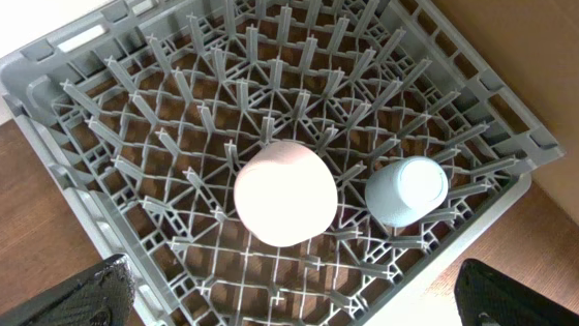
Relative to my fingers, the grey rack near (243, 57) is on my left.
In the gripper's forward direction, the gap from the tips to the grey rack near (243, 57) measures 17.0 in.
